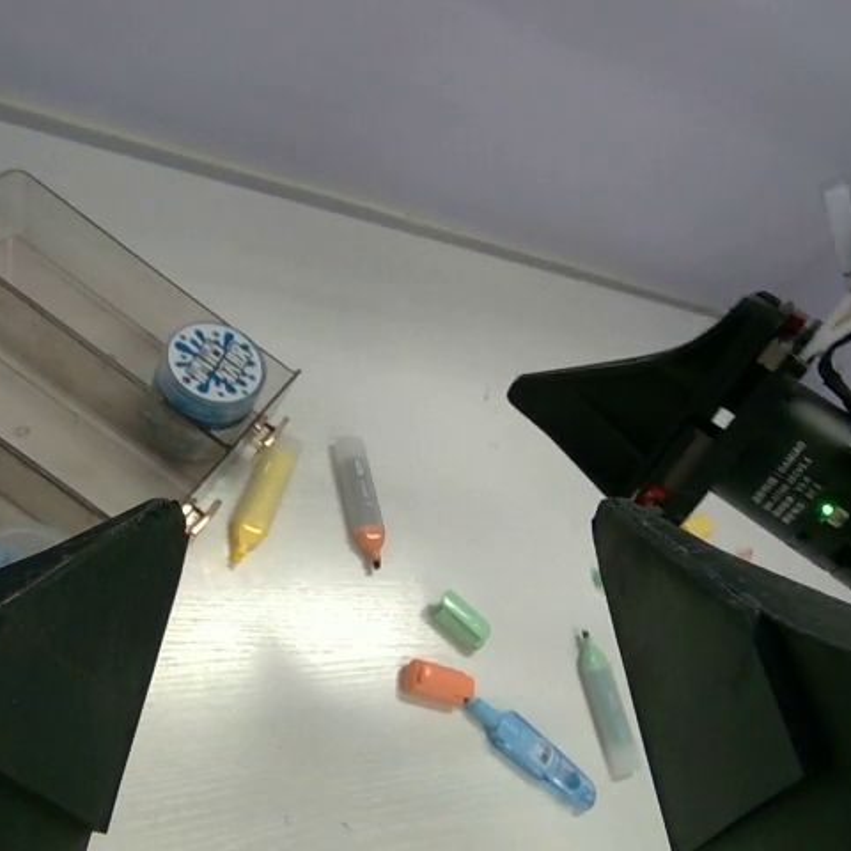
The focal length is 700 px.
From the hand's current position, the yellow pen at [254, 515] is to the left.
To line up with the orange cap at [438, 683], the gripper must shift right.
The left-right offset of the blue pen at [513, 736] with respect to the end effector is 7.2 centimetres right.
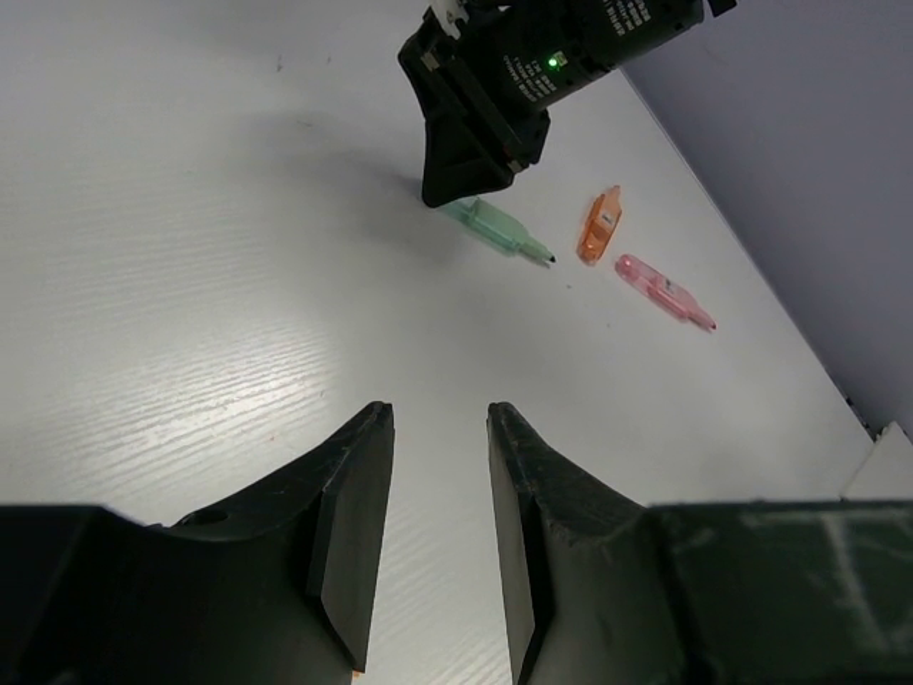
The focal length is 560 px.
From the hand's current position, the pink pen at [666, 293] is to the right.
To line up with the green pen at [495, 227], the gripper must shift right.
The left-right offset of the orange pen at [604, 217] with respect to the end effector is 13.3 centimetres right.
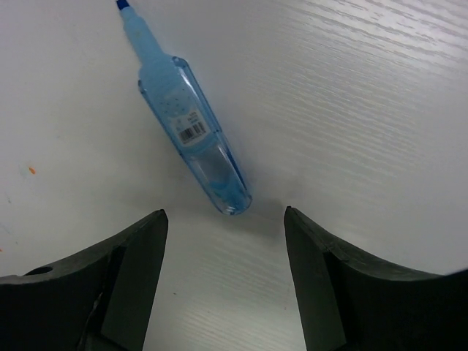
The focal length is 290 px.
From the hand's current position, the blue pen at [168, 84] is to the left.
